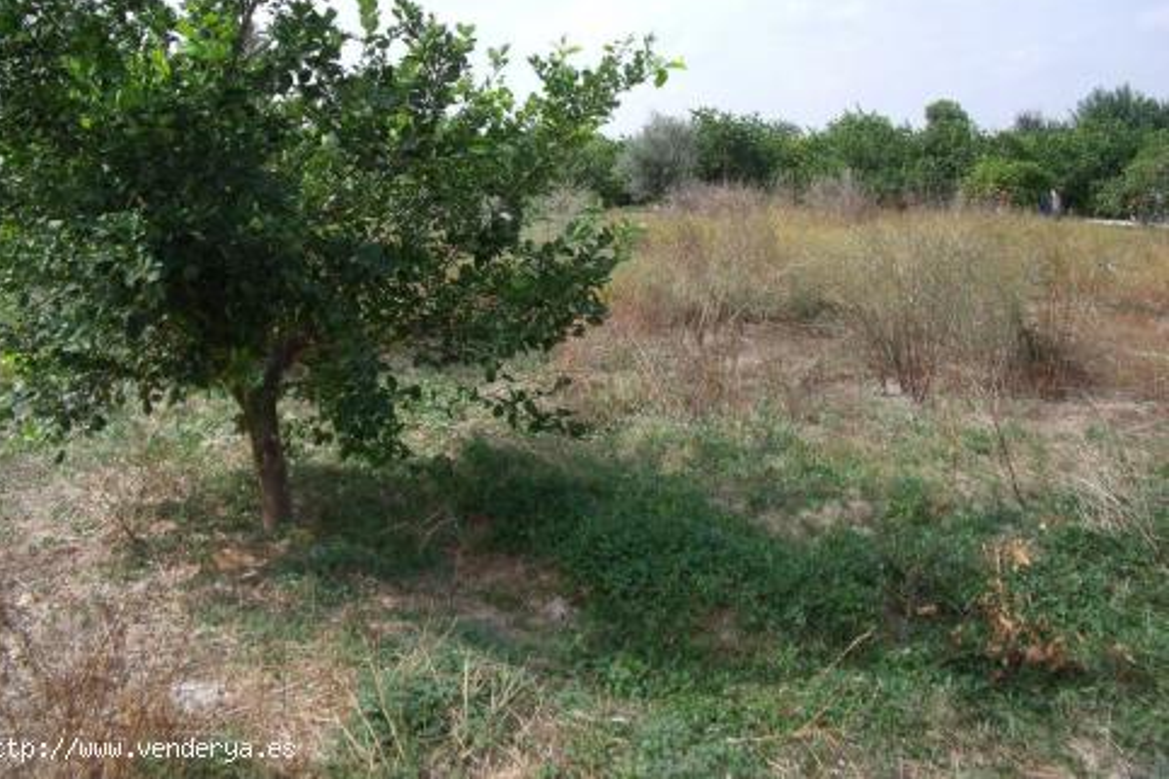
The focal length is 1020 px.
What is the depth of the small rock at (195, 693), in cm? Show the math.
Edges: (172, 695), (225, 695)
True size ≈ 15.5 cm
Size in the image = 225 - 172 = 53 px
Distance = focal length × true size / size in the image = 1020 × 15.5 / 53 = 298.3 cm
